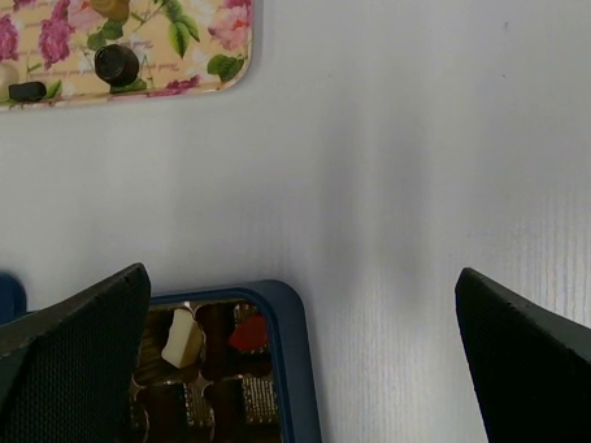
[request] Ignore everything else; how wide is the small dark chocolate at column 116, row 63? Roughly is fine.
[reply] 27 mm.
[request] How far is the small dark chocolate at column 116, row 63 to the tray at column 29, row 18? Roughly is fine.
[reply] 97 mm.
